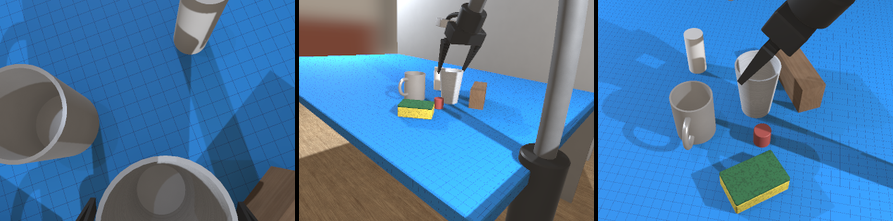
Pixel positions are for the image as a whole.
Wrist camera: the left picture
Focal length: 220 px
Q: In the tool frame, what is the left/right and up/down move toward the cylinder at x=202, y=2?
A: right 2.6 centimetres / up 11.6 centimetres
Q: Would a move to the left bring the gripper in line with the mug at x=27, y=118? True or false?
A: true
Q: Find the distance between the mug at x=27, y=118 and the camera.
A: 21.7 centimetres
Q: how far in front of the tool tip is the cylinder at x=202, y=2, along the approach
A: 7.3 centimetres
Q: Tell me the up/down offset of the mug at x=27, y=118 relative to the end effector's line of sight in the wrist image.
A: up 1.6 centimetres
